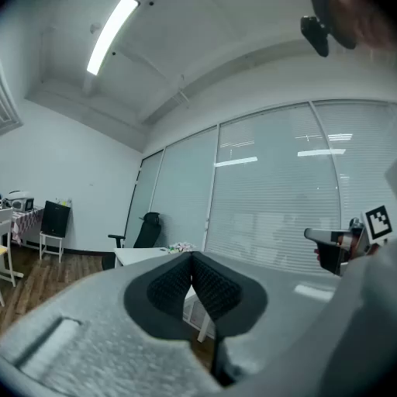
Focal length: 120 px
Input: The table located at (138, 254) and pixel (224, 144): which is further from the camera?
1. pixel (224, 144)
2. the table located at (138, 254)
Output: 1
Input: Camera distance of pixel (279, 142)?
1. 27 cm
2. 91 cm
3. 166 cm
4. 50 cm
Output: 2
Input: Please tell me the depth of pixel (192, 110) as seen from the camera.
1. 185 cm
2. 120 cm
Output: 1
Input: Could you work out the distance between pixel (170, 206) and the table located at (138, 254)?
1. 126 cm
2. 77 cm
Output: 2
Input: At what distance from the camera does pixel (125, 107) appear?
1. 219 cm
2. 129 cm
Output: 1
